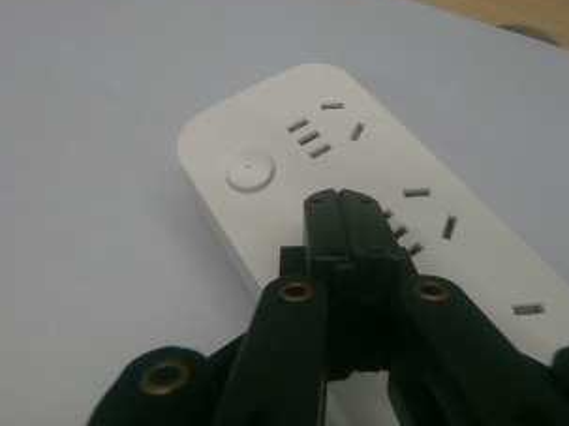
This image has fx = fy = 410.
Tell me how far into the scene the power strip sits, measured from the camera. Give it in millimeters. 131
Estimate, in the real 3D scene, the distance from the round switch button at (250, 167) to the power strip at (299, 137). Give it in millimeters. 19
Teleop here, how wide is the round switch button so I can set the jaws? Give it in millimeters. 14
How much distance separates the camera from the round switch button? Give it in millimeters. 123
